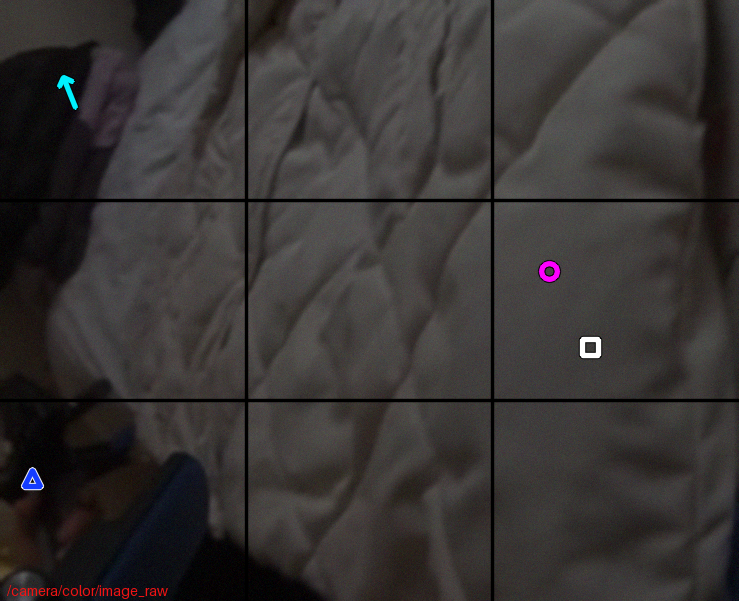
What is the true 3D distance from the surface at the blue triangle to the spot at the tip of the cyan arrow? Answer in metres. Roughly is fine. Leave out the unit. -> 0.57
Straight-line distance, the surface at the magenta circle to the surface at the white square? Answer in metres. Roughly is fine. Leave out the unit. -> 0.02
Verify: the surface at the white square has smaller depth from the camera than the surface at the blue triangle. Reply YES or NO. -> YES
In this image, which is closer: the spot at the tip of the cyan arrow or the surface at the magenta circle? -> surface at the magenta circle
